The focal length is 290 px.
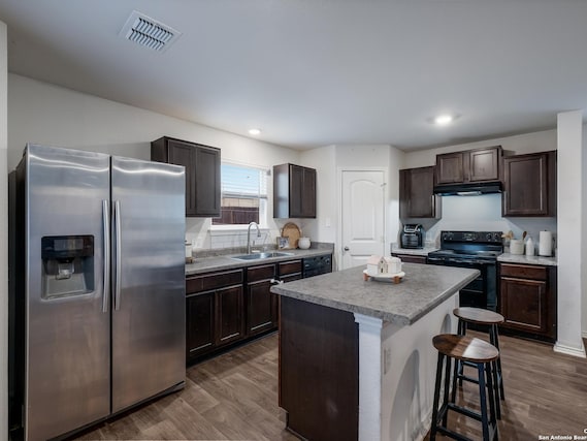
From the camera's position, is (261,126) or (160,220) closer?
(160,220)

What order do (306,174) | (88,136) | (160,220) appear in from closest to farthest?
(160,220) → (88,136) → (306,174)

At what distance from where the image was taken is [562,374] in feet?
8.54

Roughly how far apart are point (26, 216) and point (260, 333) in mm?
2431

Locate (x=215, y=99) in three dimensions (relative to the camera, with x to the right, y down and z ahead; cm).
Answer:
(-75, -115, 280)

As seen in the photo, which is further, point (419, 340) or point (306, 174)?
point (306, 174)

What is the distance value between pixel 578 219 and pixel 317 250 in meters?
3.04

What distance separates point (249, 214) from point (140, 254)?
206 centimetres

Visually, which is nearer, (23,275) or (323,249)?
(23,275)

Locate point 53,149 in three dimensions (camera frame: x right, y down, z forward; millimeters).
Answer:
(-1447, -429, 1779)

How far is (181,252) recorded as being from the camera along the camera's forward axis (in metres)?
2.39

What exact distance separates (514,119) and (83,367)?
183 inches

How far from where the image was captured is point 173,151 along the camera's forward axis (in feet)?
9.77

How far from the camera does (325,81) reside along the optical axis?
2438mm

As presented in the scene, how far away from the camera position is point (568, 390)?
2346 millimetres

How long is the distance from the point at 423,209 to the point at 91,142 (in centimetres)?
432

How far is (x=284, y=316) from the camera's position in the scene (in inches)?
75.6

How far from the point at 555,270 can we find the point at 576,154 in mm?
1259

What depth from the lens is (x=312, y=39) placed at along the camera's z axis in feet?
6.15

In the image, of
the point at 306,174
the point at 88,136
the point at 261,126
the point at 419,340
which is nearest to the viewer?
the point at 419,340

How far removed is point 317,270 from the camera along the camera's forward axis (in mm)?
4125

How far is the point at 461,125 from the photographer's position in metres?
3.57

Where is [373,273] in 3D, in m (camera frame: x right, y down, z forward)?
(0.57, 0.37, 2.07)
